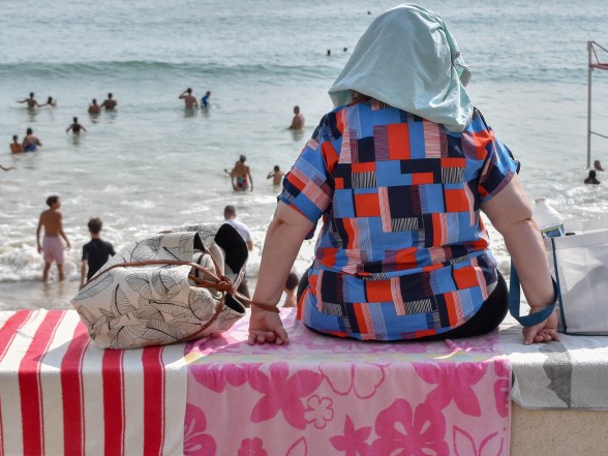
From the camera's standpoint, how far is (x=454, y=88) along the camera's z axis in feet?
10.6

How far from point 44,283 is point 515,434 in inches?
466

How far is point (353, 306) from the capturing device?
3.32m

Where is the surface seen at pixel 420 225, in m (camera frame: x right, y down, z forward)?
(0.33, -0.01, 3.24)

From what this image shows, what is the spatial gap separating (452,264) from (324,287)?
0.38 meters

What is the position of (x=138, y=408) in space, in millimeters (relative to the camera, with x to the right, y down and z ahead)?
(-439, 480, 3135)

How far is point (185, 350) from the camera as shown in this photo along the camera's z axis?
331 cm

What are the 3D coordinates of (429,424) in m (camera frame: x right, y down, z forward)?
(0.34, 0.53, 3.13)

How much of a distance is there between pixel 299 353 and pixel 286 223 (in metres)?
0.37

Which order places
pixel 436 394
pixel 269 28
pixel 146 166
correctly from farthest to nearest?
pixel 269 28
pixel 146 166
pixel 436 394

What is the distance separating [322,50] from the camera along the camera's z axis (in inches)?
2125

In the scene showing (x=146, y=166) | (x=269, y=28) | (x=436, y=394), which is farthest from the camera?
(x=269, y=28)

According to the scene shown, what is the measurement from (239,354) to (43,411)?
1.77 feet

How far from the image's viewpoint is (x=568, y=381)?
3.07 meters

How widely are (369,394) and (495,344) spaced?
43cm

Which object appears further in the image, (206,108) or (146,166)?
(206,108)

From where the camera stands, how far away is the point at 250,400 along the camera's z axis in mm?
3136

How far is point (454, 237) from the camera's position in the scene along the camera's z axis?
10.7 feet

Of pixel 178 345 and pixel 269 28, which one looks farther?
pixel 269 28

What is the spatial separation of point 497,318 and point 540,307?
0.44ft

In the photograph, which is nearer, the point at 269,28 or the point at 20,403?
the point at 20,403

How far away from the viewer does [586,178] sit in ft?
71.8

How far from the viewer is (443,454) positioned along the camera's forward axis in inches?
124
